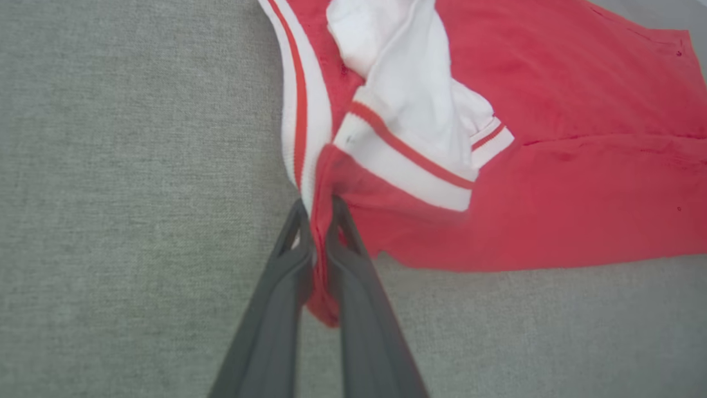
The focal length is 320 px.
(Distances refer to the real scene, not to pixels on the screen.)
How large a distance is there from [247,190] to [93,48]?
0.111 metres

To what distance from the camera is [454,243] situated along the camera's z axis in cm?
17.4

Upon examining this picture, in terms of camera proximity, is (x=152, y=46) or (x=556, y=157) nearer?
(x=152, y=46)

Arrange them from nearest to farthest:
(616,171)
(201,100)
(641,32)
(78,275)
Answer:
(78,275)
(201,100)
(616,171)
(641,32)

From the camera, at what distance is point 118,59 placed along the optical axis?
15.1 cm

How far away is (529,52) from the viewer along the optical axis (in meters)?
0.235

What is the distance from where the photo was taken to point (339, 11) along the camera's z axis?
0.142 metres

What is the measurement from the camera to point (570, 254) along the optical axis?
0.667ft

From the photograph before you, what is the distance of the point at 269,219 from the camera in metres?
0.154

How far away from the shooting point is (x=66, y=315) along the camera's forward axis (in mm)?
121

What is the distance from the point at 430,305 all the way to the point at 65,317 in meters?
0.167

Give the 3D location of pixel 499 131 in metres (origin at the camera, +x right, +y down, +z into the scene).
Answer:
(0.084, -0.040, 0.186)

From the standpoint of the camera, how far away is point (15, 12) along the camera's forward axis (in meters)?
0.142

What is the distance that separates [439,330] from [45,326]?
17.8cm

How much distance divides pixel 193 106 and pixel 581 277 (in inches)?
9.91

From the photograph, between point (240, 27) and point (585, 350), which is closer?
point (240, 27)

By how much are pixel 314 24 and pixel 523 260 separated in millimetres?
179

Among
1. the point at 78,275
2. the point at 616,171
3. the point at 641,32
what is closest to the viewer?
the point at 78,275

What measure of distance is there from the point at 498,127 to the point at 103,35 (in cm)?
22.3

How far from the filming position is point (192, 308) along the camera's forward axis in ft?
0.446

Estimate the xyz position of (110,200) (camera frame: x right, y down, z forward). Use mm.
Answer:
(-110, 1, 134)

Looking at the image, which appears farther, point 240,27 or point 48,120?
point 240,27

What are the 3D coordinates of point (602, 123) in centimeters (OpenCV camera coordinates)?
(18.2, -5.5, 23.4)
